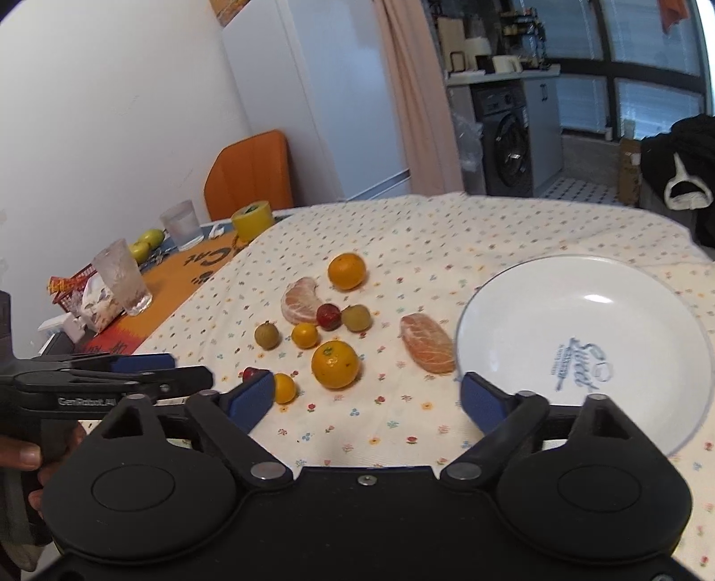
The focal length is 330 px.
What's the depth to point (634, 156)? Answer in inches. Number only.

60.7

Give the range difference of point (241, 322) relative to point (546, 347). Answer in inches. Number only.

5.8

How far away from the viewer does point (179, 176) sit? Answer in inches. Number only.

45.8

Checking: how far is point (201, 251) from my camera right now? Answer in inches. Number only.

25.4

Compare point (313, 419) with point (219, 116): which one is closer to the camera?

point (313, 419)

